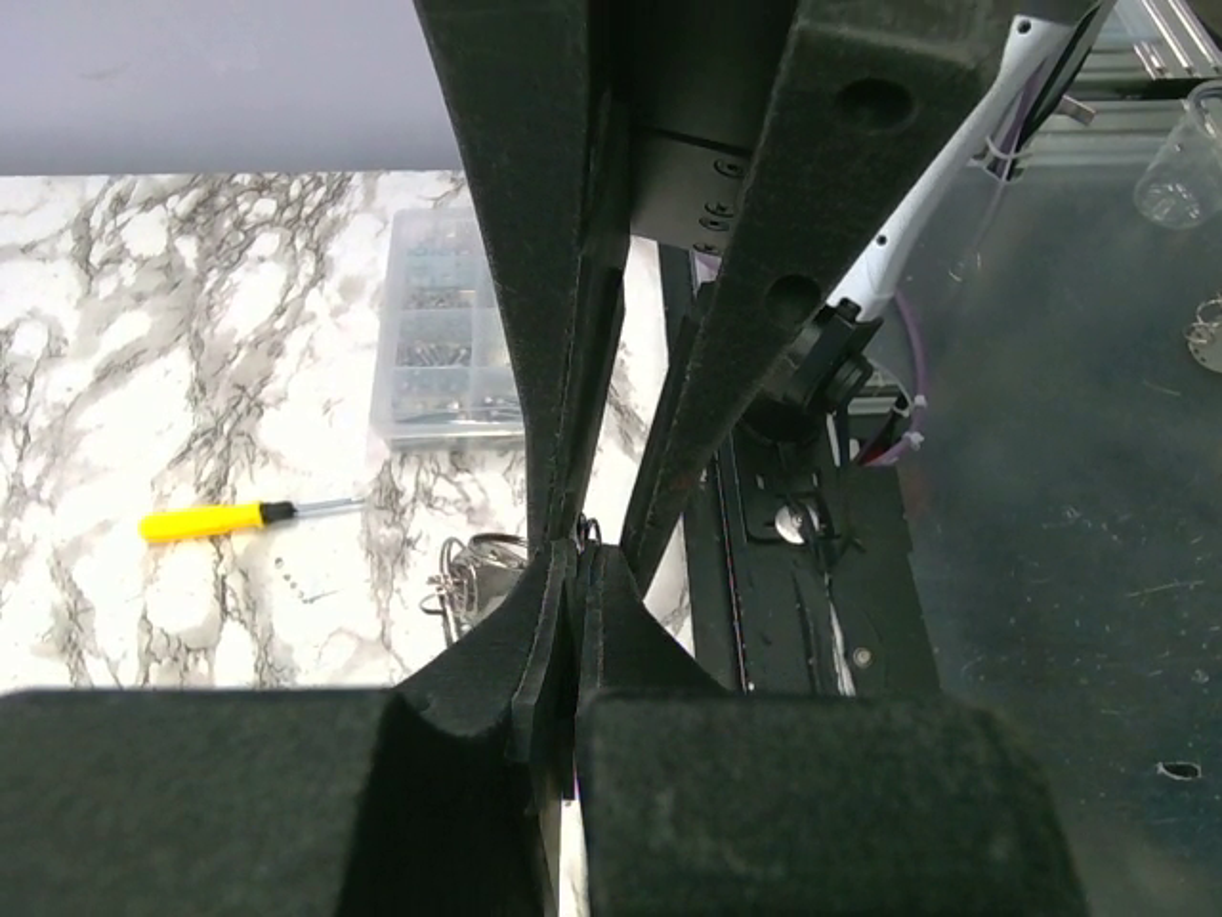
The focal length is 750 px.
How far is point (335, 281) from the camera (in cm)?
60.7
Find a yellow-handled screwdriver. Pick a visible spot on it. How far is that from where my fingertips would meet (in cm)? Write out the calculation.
Where the fingertips would meet: at (583, 562), depth ≈ 14.9 cm
Yellow-handled screwdriver: at (167, 526), depth ≈ 49.1 cm
Forward = object depth − fingertip depth = 49.1 − 14.9 = 34.2 cm
Right of the fingertips ≈ -29.1 cm
Down from the fingertips ≈ 2.0 cm
Distance = √(forward² + right² + down²) = √(34.2² + (-29.1)² + 2.0²) = 44.9 cm
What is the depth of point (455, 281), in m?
0.562
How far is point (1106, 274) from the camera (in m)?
0.633
